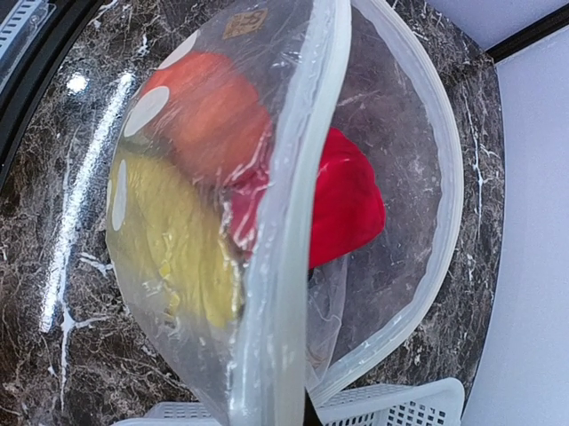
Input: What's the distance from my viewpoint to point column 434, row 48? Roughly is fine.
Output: The depth of point column 434, row 48 is 44 cm.
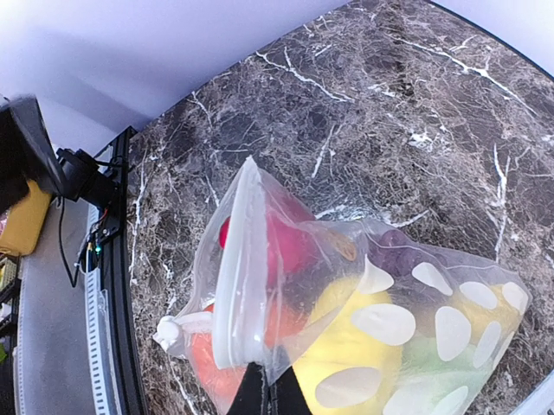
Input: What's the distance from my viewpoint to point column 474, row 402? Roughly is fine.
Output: The depth of point column 474, row 402 is 18 cm.
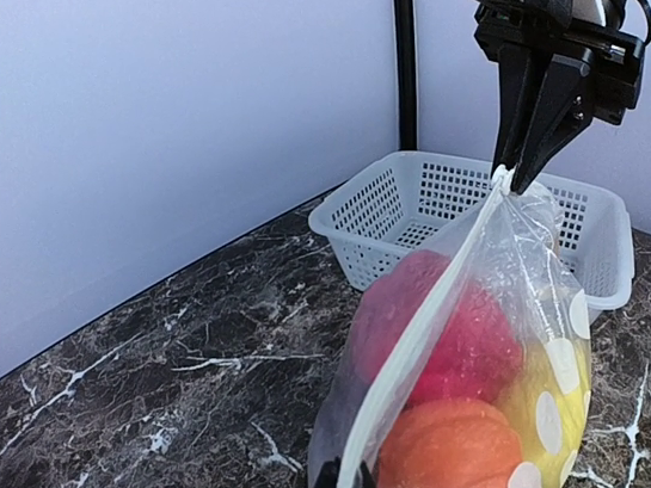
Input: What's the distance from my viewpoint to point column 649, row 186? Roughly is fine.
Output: The depth of point column 649, row 186 is 58 cm.
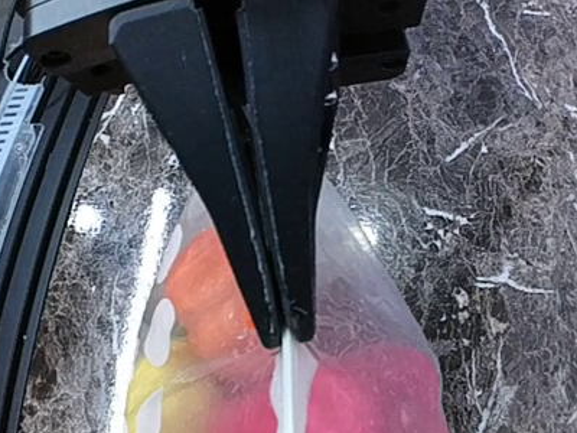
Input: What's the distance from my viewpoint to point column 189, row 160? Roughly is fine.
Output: The depth of point column 189, row 160 is 10 cm.
